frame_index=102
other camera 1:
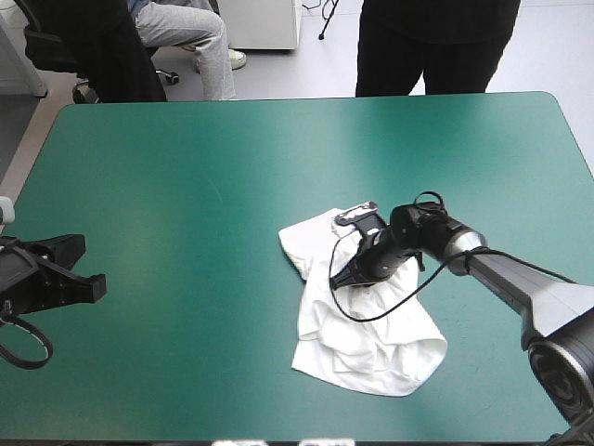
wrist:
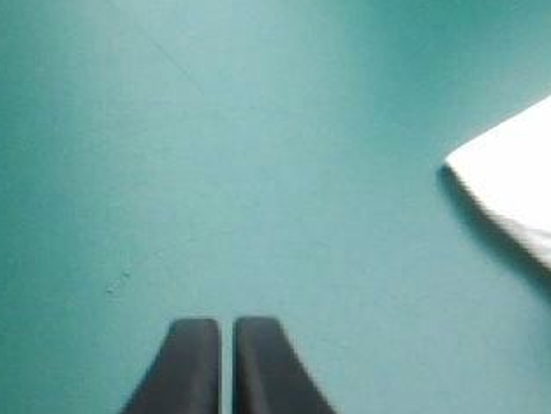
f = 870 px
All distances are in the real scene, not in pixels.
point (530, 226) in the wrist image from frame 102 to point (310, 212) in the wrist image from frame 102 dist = 0.126 meters
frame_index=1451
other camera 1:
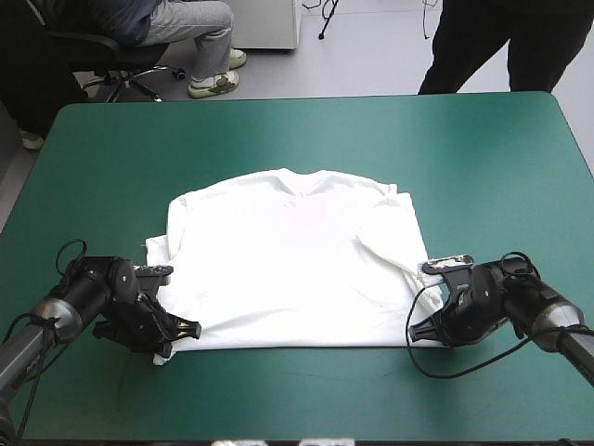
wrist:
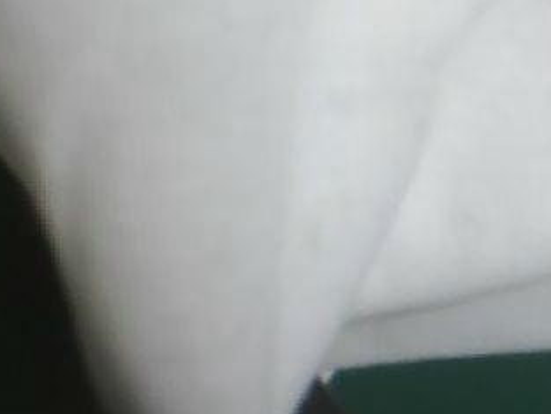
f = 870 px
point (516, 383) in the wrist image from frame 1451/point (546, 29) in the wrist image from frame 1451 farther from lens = Point (516, 383) in the wrist image from frame 1451
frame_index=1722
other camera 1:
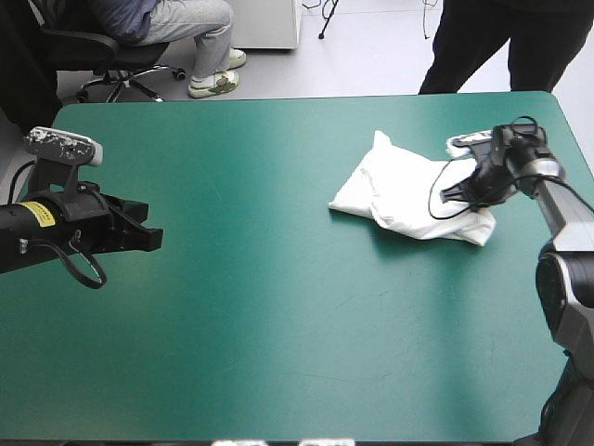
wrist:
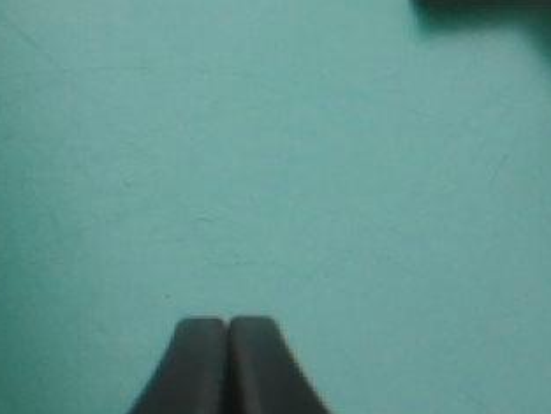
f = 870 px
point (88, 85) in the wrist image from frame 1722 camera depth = 0.471 meters
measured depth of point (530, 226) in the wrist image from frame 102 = 0.515 meters
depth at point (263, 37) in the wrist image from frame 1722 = 0.497 meters
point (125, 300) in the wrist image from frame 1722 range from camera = 0.431 meters
